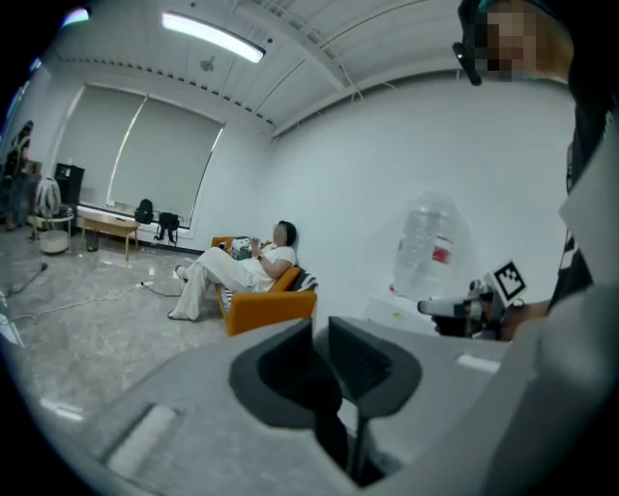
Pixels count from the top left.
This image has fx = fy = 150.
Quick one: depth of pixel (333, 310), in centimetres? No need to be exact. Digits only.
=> 108
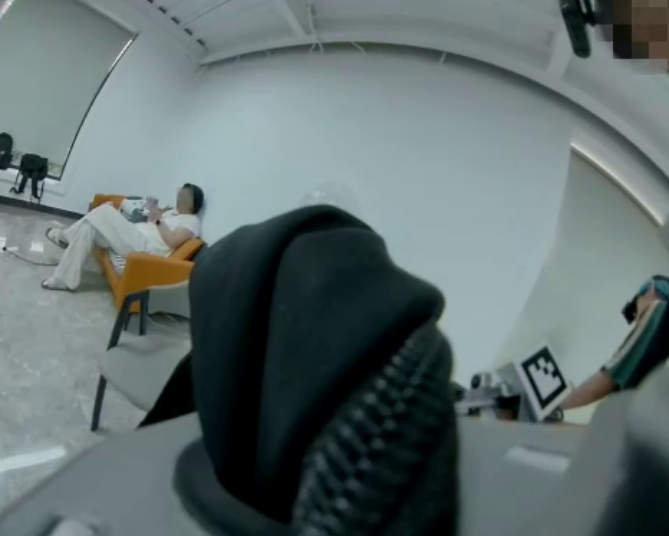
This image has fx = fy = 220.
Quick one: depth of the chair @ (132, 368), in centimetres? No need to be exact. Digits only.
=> 45
